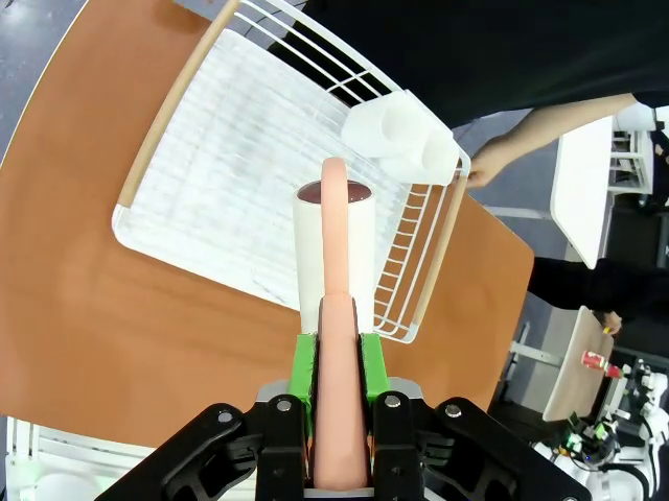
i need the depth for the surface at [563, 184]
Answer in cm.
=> 103.3 cm
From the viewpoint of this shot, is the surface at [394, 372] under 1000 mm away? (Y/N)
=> Y
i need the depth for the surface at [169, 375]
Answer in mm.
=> 464 mm
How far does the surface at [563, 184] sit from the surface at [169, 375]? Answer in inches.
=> 46.3 in
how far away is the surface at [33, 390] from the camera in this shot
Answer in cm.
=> 35.1 cm
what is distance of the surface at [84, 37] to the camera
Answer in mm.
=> 337 mm
